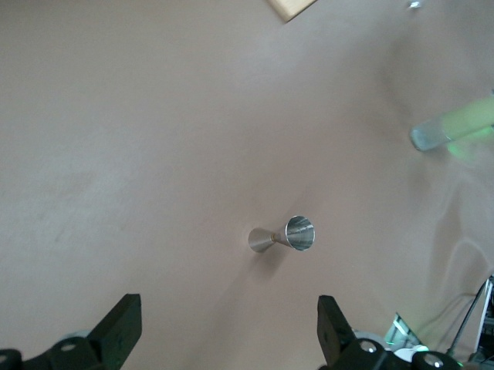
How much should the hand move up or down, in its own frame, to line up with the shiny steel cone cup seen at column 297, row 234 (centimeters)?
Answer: Down 2.2cm
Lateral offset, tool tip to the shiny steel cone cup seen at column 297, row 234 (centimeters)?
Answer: Right 7.5cm
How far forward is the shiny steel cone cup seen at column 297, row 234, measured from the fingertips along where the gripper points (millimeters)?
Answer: Approximately 242mm
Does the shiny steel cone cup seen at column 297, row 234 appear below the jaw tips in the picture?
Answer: No
